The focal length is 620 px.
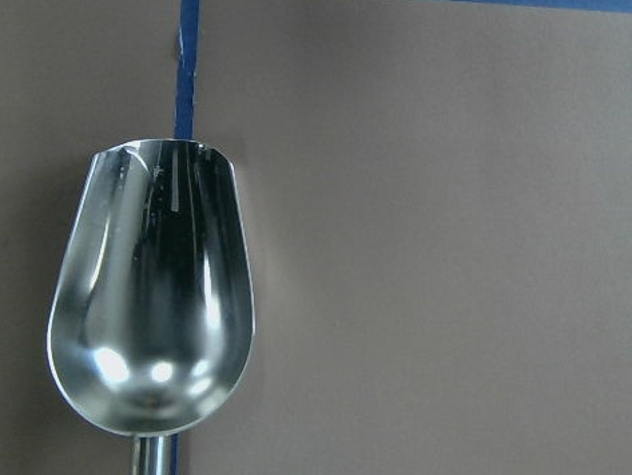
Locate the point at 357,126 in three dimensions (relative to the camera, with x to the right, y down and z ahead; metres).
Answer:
(0.023, -0.062, 0.341)

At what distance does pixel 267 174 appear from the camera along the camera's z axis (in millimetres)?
344

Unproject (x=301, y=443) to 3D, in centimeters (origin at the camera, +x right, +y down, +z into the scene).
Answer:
(-0.8, 11.6, 35.4)

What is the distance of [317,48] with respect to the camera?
33.8cm

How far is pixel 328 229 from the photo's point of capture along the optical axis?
1.133 feet

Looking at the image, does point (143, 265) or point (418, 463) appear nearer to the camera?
point (143, 265)

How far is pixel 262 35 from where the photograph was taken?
1.110ft

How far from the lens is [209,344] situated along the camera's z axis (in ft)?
1.040

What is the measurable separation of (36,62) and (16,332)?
148 mm

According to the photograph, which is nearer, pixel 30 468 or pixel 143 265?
pixel 143 265

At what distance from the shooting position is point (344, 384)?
1.152 feet

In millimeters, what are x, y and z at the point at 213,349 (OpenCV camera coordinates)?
(-51, 56, 317)

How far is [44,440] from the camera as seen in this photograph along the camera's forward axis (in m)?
0.356

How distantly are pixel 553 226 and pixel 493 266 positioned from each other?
4.1 centimetres

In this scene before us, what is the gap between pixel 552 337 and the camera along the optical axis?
13.66 inches

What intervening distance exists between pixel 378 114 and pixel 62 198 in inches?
7.07

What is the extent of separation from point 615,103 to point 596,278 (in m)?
0.100

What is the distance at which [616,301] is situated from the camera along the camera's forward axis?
345 mm

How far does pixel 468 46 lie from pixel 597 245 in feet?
0.442

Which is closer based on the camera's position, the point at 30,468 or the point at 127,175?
the point at 127,175

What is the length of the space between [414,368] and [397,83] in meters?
0.160
